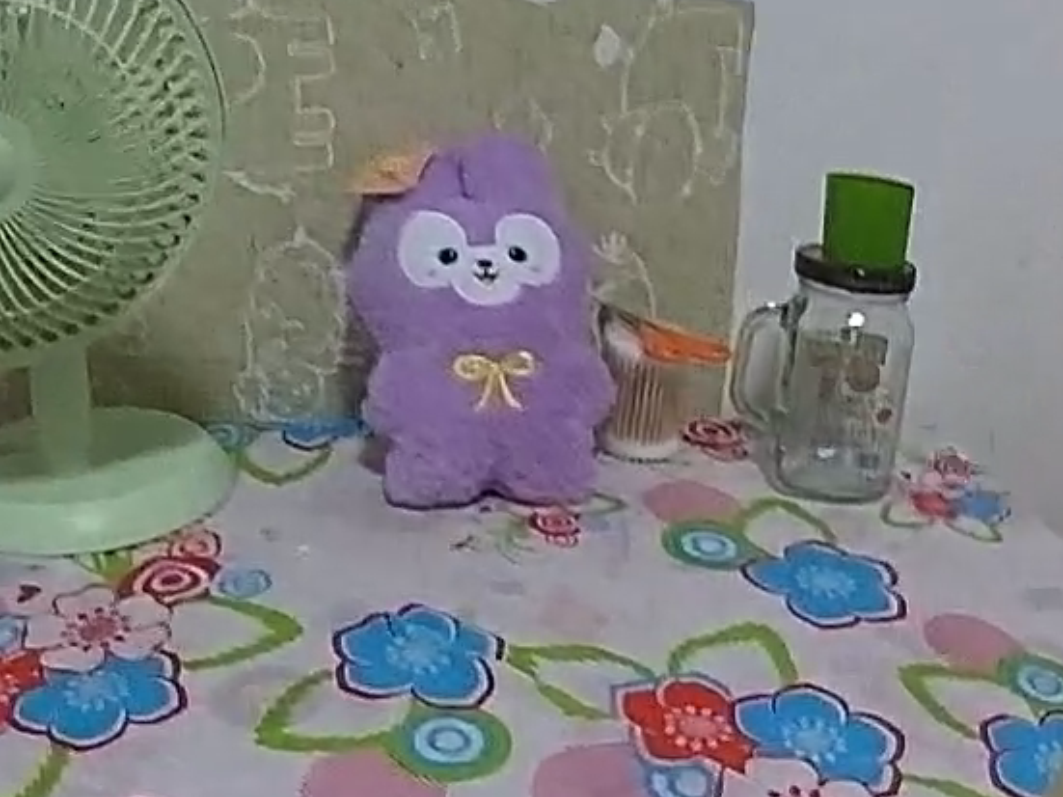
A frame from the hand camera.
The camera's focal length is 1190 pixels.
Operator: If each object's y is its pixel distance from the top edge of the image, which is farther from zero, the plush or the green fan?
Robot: the plush
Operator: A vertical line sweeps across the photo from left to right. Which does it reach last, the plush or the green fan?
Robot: the plush
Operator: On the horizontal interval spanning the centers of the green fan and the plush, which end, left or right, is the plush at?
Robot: right
